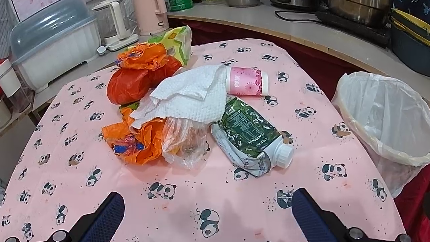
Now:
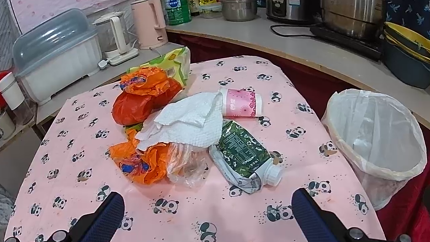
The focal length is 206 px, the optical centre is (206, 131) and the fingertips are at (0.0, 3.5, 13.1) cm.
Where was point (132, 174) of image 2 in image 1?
[124, 154]
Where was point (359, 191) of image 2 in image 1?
[376, 176]
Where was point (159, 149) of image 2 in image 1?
[154, 126]
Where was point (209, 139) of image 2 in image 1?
[210, 114]
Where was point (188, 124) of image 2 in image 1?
[188, 97]
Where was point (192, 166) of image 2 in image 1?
[191, 145]
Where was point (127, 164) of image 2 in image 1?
[121, 145]
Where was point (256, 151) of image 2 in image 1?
[264, 130]
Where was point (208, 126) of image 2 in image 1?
[210, 100]
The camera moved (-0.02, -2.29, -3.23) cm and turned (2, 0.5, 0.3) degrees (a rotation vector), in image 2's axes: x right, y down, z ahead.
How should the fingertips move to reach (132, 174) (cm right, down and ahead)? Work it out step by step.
Match in image 1: (124, 154)
Lens distortion: too large to triangulate
Depth ≈ 28.6 cm
Right of the camera ≈ -11.0 cm
Down from the camera ≈ 6.4 cm
Offset = (right, down, depth) - fingertips = (-11.0, 6.4, 28.6) - (0.0, 3.5, 13.1) = (-11.0, 2.9, 15.5) cm
Between the fingers? no
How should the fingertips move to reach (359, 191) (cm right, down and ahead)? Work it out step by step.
Match in image 1: (376, 176)
Lens distortion: too large to triangulate
Depth ≈ 23.0 cm
Right of the camera ≈ 22.5 cm
Down from the camera ≈ 8.8 cm
Offset = (right, down, depth) - fingertips = (22.5, 8.8, 23.0) - (0.0, 3.5, 13.1) = (22.5, 5.3, 9.9) cm
Between the fingers? no
